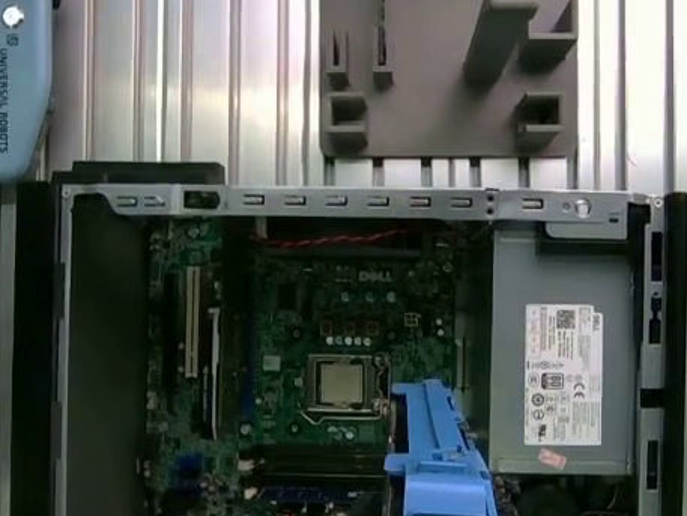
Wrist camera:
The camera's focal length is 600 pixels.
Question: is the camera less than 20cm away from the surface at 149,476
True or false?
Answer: false

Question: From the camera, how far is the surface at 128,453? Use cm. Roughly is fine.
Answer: 45cm

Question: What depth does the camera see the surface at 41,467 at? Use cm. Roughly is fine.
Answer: 33cm

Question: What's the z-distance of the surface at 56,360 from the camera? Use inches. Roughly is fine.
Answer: 13in

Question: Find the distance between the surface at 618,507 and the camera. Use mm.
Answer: 317mm

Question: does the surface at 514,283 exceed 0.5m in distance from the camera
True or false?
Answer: false

